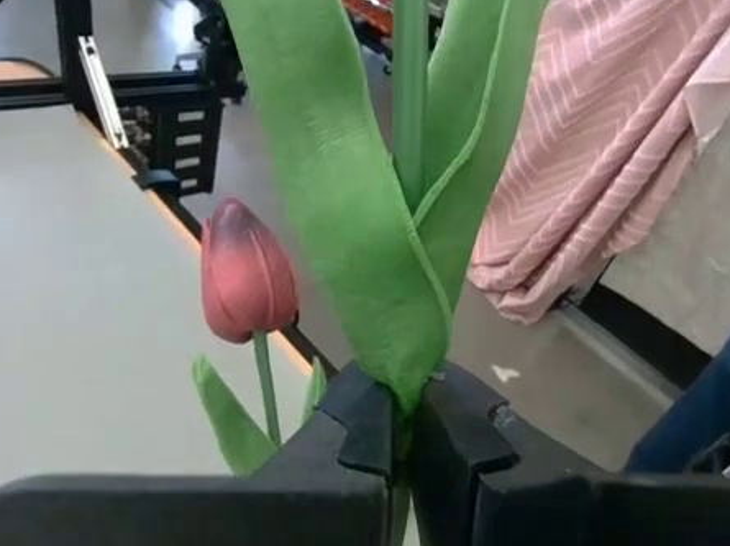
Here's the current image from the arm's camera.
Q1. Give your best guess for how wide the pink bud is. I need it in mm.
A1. 29 mm

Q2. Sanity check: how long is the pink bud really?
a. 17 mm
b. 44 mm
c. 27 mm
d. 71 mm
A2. b. 44 mm

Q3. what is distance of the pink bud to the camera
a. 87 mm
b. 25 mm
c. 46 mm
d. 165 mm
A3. d. 165 mm

